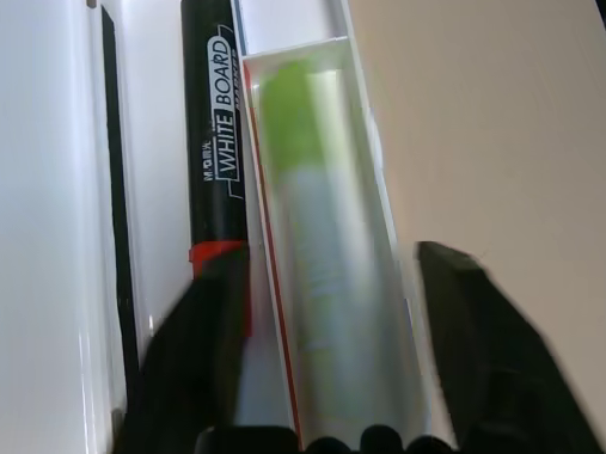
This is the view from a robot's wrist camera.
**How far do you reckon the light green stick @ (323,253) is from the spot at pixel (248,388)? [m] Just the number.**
0.047

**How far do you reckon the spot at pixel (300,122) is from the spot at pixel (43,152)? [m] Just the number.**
0.080

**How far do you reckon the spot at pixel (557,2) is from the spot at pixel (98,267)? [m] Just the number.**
0.178

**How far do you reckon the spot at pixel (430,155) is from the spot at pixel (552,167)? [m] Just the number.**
0.038

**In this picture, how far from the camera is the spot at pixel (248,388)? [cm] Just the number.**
13.9

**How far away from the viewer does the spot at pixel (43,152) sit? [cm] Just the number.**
14.1

